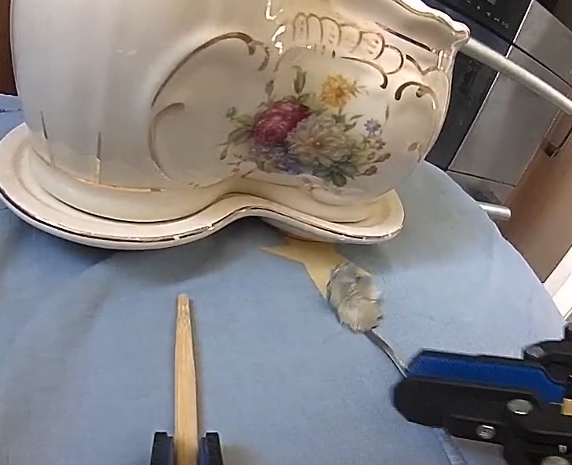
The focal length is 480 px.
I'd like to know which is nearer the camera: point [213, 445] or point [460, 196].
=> point [213, 445]
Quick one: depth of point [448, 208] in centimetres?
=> 32.2
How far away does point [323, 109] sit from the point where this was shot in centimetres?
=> 16.3
